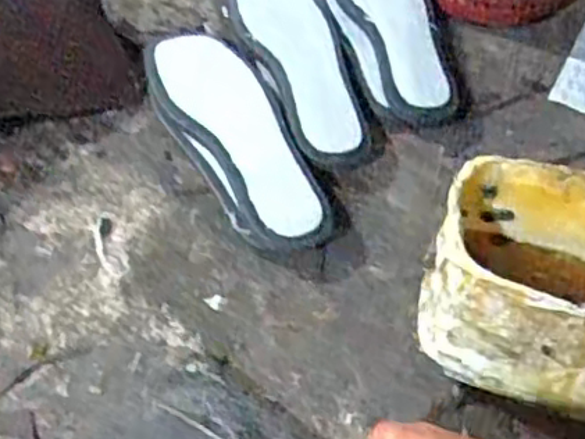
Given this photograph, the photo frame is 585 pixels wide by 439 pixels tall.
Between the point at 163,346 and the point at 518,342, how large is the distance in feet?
0.79

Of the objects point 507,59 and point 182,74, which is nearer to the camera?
point 182,74

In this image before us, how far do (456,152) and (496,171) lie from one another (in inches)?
7.12

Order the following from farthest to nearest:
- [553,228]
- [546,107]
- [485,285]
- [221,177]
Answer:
[546,107], [221,177], [553,228], [485,285]

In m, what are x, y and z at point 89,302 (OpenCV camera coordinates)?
(-0.148, 0.060, 0.592)

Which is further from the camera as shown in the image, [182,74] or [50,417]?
[182,74]

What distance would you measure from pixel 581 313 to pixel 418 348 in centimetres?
14.1

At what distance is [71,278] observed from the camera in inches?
23.80

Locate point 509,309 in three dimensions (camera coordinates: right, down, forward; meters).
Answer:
(0.129, 0.053, 0.494)

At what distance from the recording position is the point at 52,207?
640 millimetres

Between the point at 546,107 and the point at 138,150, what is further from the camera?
the point at 546,107

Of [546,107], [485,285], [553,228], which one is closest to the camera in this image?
[485,285]

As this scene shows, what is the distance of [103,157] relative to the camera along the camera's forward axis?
0.67 meters

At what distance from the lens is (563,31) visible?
2.822ft

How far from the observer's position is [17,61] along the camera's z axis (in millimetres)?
697

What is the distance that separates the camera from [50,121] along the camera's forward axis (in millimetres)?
689

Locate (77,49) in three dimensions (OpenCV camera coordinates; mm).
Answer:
(-195, -154, 736)

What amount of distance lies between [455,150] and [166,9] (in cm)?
32.0

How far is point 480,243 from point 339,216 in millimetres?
108

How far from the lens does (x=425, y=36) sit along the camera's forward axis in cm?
77.7

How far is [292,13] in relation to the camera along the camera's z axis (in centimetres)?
78.1

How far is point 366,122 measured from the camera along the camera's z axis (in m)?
0.71

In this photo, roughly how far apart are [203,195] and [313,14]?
23.1 cm
